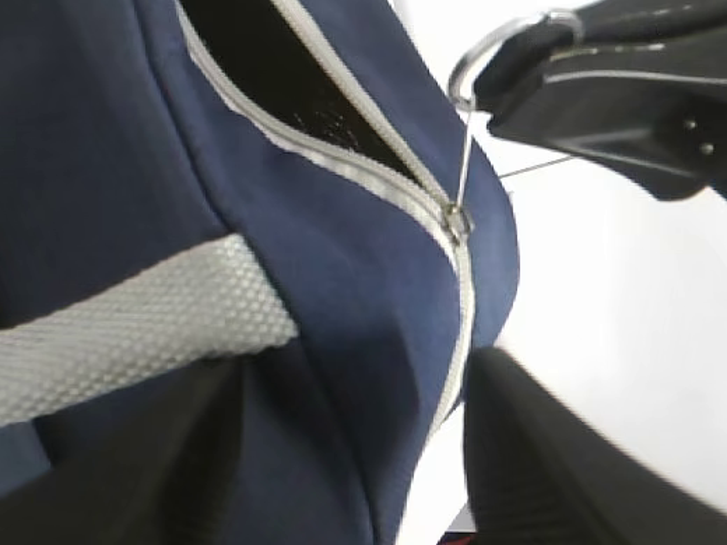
(1) Left or right: which way does the zipper seen at (407, 193) travel to reach the bag seen at (181, 137) in this shot?
Solution: left
(2) Is 4 centimetres of forward travel enough to carry the fingertips beyond the point where they line up with the zipper seen at (407, 193)? (yes/no)
Solution: yes
